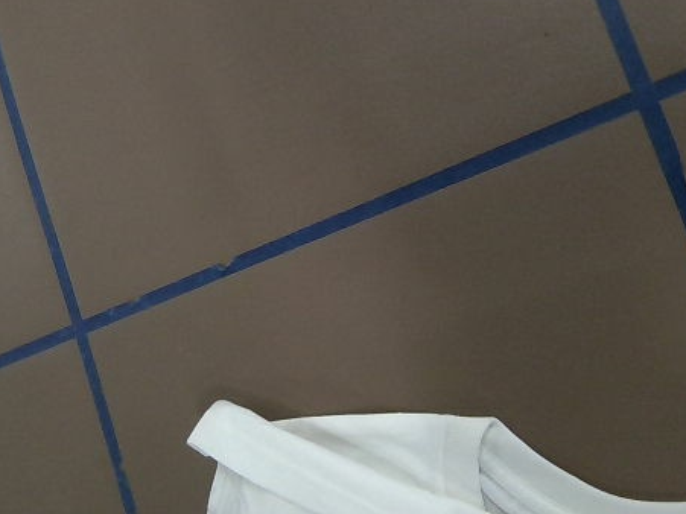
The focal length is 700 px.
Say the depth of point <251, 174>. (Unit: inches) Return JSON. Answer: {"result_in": 17.6}
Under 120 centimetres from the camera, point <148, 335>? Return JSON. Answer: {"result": true}
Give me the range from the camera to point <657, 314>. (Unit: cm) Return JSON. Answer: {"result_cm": 36.7}
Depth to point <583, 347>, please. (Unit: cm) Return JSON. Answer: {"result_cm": 37.9}
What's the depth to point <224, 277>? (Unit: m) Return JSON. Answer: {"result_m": 0.454}
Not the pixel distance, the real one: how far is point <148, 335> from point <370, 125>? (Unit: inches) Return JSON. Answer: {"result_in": 8.1}
